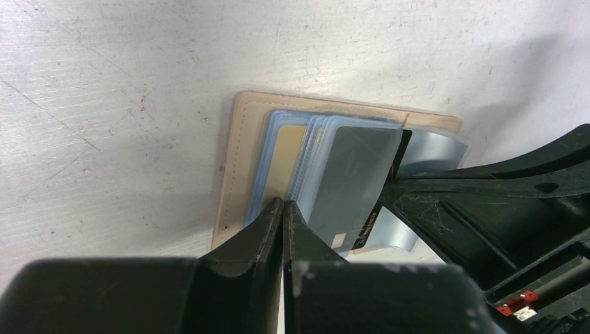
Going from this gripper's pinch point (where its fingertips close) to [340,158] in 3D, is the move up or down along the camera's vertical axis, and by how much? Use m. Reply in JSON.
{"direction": "up", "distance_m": 0.023}

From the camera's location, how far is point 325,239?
191mm

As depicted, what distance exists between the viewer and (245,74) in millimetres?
123

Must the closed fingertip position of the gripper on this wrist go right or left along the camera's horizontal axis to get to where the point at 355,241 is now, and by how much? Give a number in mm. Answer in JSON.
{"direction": "right", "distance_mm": 48}

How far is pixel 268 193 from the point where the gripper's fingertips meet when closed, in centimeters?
1.1

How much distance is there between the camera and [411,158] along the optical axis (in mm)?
196

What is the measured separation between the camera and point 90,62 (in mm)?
98

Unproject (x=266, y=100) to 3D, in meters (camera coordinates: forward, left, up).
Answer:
(0.133, 0.012, 0.031)

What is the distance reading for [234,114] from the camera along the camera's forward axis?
0.13 m

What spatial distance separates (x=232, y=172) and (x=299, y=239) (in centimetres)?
6.3

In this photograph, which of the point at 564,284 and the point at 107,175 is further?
the point at 564,284

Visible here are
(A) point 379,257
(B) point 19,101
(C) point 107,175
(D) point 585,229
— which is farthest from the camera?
(A) point 379,257

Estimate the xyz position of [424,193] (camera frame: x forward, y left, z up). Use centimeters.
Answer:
(16.8, -7.4, -1.2)

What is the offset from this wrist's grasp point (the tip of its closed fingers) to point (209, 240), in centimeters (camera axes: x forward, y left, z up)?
(0.5, 3.8, -1.9)

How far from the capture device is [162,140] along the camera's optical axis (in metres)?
0.12

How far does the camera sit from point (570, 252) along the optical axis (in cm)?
14.1

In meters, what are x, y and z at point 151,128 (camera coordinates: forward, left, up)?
(0.116, 0.055, 0.016)

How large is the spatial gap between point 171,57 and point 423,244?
246mm

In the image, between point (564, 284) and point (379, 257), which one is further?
point (379, 257)

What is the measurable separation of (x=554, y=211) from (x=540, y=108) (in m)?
0.15

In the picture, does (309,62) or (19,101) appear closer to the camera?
(19,101)

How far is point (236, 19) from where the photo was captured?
11.2 centimetres

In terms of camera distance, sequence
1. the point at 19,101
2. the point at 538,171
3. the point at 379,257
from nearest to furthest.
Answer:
the point at 19,101 < the point at 538,171 < the point at 379,257

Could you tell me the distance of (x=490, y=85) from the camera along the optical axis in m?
0.20

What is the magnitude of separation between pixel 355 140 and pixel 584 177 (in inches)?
4.19

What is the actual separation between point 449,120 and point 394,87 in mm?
63
